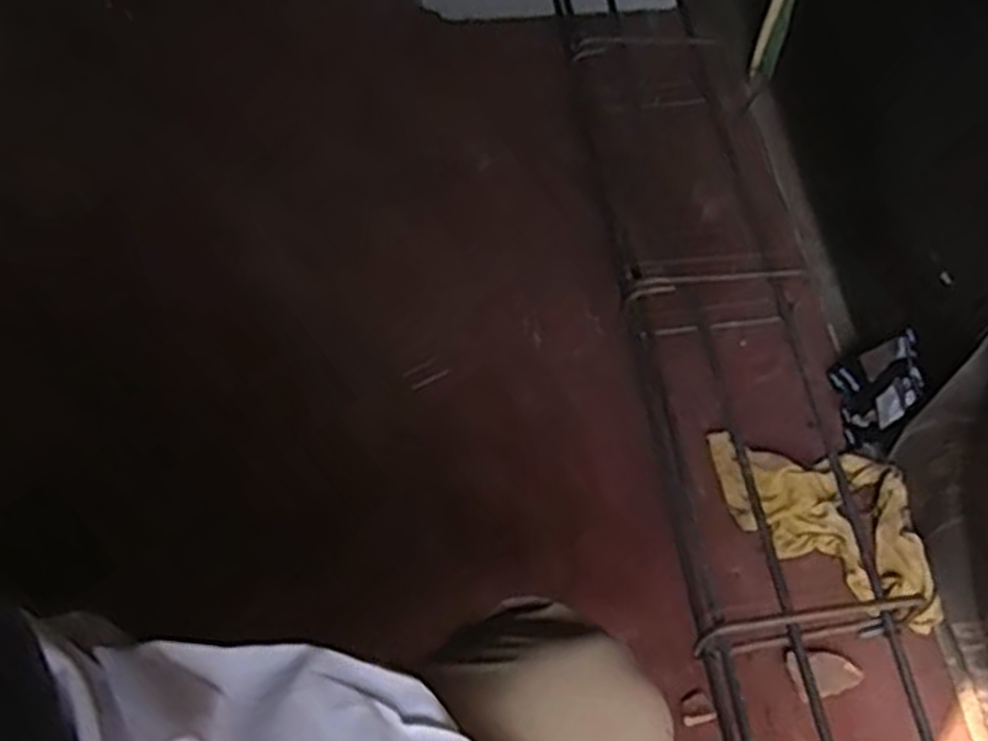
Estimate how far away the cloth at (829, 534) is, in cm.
90.9
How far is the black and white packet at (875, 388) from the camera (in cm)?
93.1
